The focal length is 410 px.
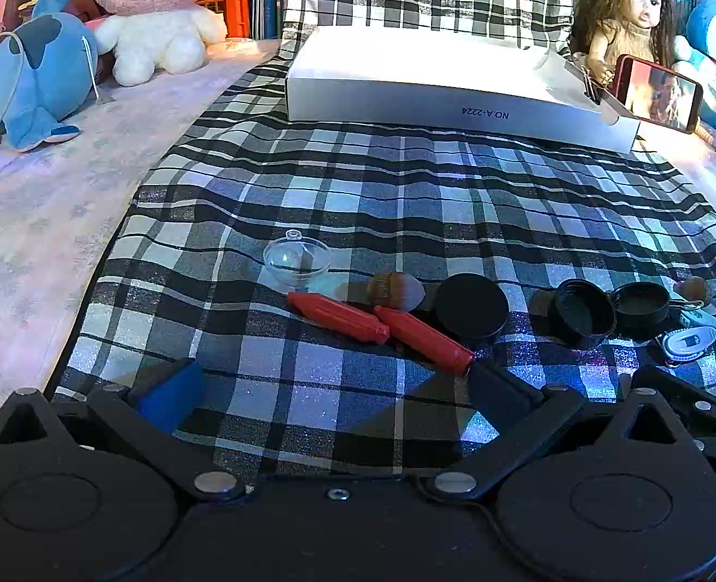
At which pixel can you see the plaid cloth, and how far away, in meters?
(395, 205), 0.230 meters

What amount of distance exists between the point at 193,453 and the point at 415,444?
91 millimetres

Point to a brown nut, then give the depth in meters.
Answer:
(393, 290), 0.172 meters

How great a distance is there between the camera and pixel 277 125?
0.956ft

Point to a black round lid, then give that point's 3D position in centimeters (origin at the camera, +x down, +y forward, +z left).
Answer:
(472, 304), at (0.6, 17.1, -4.9)

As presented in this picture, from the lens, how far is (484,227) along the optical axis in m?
0.217

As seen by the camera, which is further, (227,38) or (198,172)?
(227,38)

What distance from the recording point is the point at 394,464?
13.4cm

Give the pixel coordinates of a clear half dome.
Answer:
[298, 260]

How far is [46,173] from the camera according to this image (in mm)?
249

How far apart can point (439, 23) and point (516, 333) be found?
0.445 metres

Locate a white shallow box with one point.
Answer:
(450, 79)

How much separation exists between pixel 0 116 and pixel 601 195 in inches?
21.73

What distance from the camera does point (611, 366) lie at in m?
0.162

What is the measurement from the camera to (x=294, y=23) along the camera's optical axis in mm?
434

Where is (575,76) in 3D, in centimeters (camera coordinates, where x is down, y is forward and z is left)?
(-23.7, 37.0, -25.2)

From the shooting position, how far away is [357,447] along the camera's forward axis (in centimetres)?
13.7

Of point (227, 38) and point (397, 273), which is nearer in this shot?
point (397, 273)

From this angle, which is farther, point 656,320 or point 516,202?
point 516,202

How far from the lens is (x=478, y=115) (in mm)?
283

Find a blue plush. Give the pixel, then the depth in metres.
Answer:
(29, 79), 0.256 metres

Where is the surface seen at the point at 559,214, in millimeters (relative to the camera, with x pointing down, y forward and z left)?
(-46, 232, -127)

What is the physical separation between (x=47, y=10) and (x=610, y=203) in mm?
598
